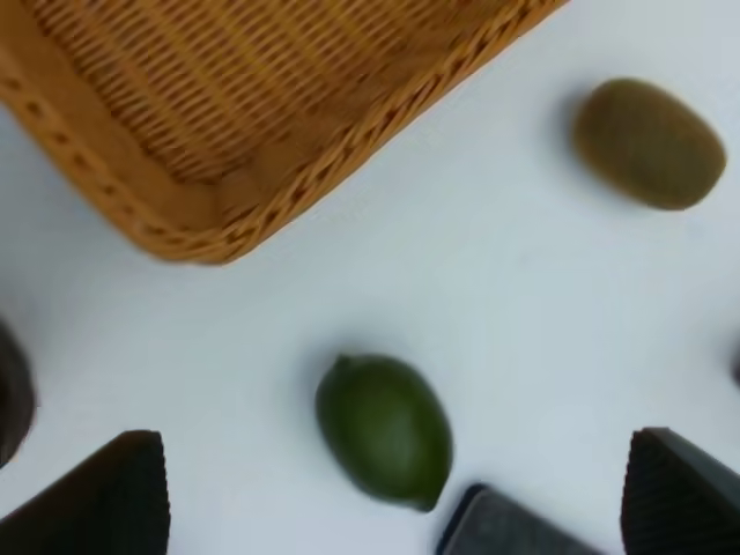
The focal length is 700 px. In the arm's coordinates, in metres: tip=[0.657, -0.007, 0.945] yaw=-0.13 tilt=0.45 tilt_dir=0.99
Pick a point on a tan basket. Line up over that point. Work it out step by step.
Tan basket: at (174, 149)
Going straight down, the gripper lands at: (285, 343)
Offset right in the image ≈ -0.051 m
Offset up in the image ≈ 0.092 m
Image right, in the arm's axes = (cos(yaw), sin(yaw)) = (cos(-0.13), sin(-0.13)) = (0.992, -0.130)
Image up, in the arm's axes = (-sin(yaw), cos(yaw)) = (0.130, 0.992)
Move = offset right * image right + offset up * image up = -0.051 * (0.992, -0.130) + 0.092 * (0.130, 0.992) = (-0.039, 0.098) m
Target = tip + move = (0.657, -0.007) + (-0.039, 0.098) = (0.618, 0.091) m
Length of the move = sqrt((-0.039)^2 + 0.098^2) = 0.105 m
Lined up before the move (within 0.02 m)? 0.105 >= 0.02, so no
